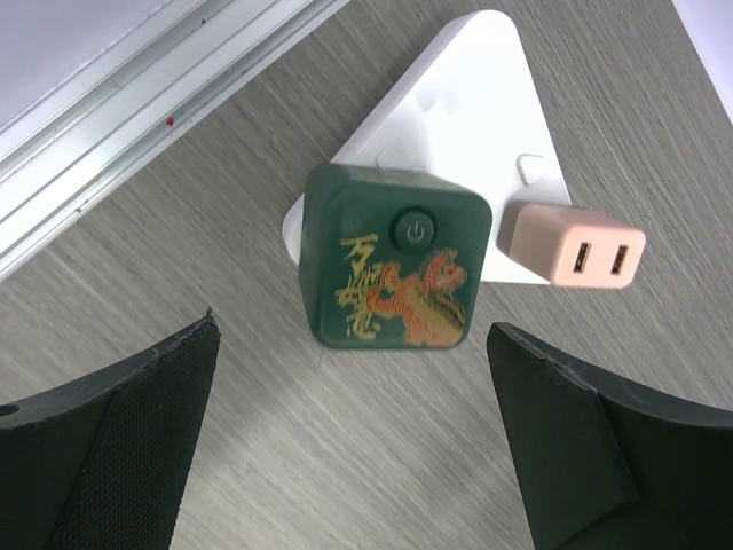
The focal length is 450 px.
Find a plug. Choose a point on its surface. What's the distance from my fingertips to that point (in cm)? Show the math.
Where the fingertips would meet: pixel (357, 332), depth ≈ 14.9 cm
Plug: pixel (574, 246), depth ≈ 17.2 cm
Ahead = object depth - fingertip depth = 17.2 - 14.9 = 2.3 cm
Right of the fingertips ≈ 8.3 cm
Down from the fingertips ≈ -3.0 cm
Distance = sqrt(ahead^2 + right^2 + down^2) = sqrt(2.3^2 + 8.3^2 + (-3.0)^2) = 9.1 cm
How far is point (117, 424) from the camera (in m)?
0.087
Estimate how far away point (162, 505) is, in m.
0.107
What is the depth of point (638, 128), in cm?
26.8
